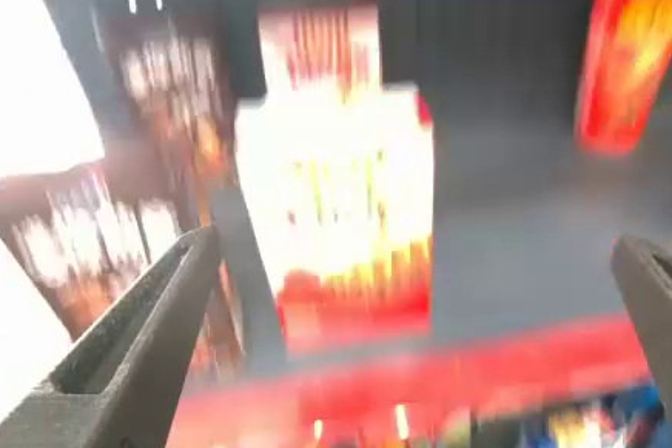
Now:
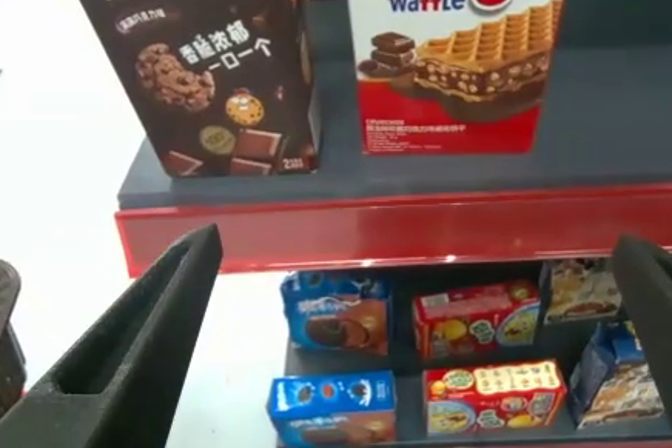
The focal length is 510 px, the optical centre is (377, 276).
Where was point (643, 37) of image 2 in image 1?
[512, 192]
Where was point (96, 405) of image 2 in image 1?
on the gripper
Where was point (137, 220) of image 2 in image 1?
hidden
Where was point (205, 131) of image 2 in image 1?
hidden
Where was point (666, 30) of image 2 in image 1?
[529, 182]
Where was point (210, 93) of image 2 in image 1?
hidden
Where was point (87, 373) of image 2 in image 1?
on the gripper
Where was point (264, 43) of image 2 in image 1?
hidden
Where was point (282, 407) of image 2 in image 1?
out of view
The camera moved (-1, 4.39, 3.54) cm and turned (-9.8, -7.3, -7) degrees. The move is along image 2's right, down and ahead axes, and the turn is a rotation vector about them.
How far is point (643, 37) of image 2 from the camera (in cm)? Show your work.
In image 1: (512, 192)
Lens distortion: small
Without the rotation = (512, 192) rotated by (9.8, 7.3, 7) degrees = (608, 116)
Disparity in y = 116 - 37 = 79 px
Pixels from centre = 116 - 276 = -160 px
Depth = (focal length * move down - pixels from centre * move ahead) / disparity = (510 * 4.39 - (-160) * 3.54) / 79 = (2238.9 - (-566.4)) / 79 = 2805.3 / 79 = 35.5 cm
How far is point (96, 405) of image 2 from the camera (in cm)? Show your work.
In image 1: it moves with the camera, so can't triangulate
Depth ~ 7.6 cm
